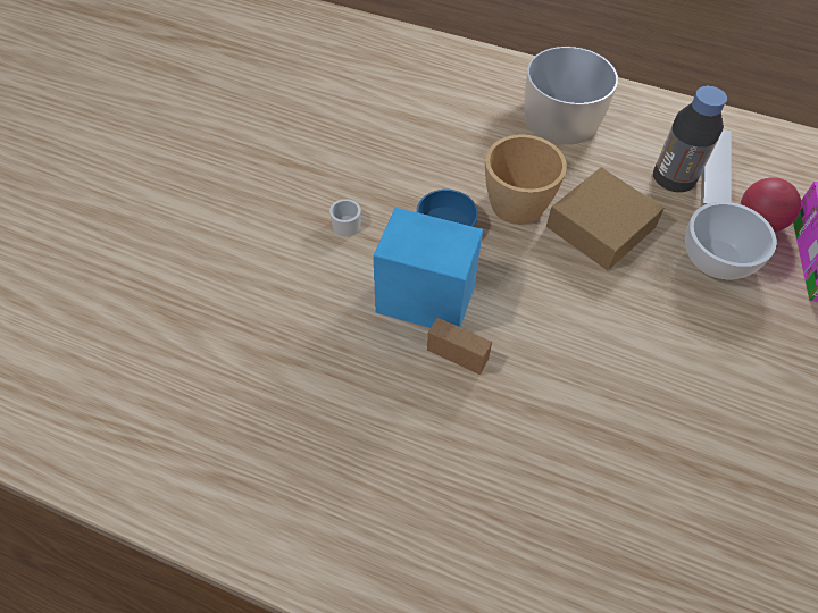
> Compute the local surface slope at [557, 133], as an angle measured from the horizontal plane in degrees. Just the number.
81
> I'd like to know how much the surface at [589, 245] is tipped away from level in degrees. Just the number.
90
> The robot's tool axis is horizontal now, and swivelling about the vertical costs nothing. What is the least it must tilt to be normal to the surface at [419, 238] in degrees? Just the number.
90
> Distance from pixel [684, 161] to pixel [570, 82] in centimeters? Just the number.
18.7
